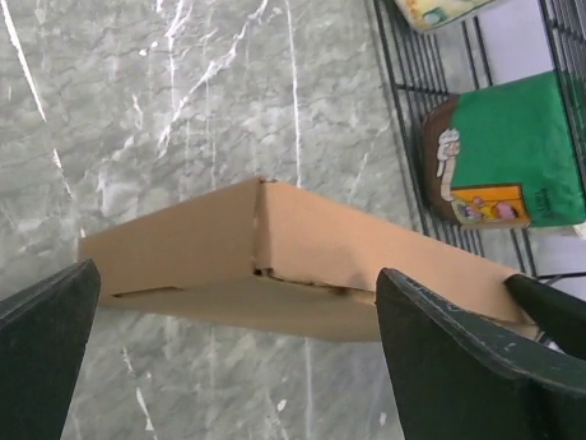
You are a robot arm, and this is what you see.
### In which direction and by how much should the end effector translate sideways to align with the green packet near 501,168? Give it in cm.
Right: 19.7cm.

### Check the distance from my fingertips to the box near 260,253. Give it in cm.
1.4cm.

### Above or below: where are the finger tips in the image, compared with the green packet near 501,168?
Below.

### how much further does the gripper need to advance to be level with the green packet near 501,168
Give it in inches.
7.8in.

